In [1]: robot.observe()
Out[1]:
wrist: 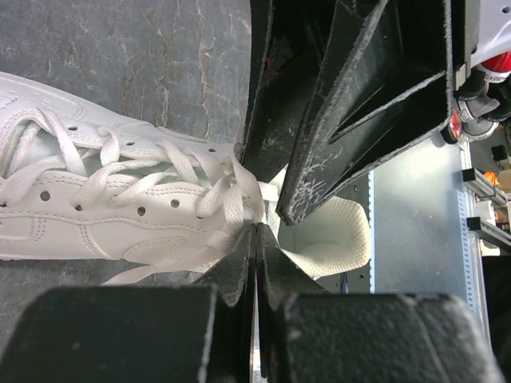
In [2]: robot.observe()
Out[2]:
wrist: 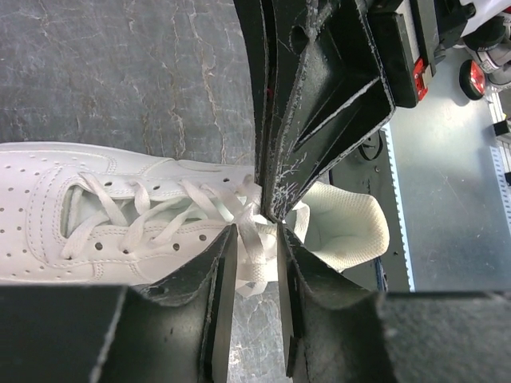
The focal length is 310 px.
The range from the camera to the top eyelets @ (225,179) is 18.1cm.
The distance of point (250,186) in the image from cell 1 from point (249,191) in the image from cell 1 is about 0.2cm.
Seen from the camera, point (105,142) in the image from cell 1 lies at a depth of 14.2cm.
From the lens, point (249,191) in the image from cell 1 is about 13.8cm away.
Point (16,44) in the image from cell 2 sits 22.4cm from the camera.
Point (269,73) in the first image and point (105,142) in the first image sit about 8.0cm from each other.
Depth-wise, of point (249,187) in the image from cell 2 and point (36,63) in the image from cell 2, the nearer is point (249,187) in the image from cell 2.
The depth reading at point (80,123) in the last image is 23.5cm.
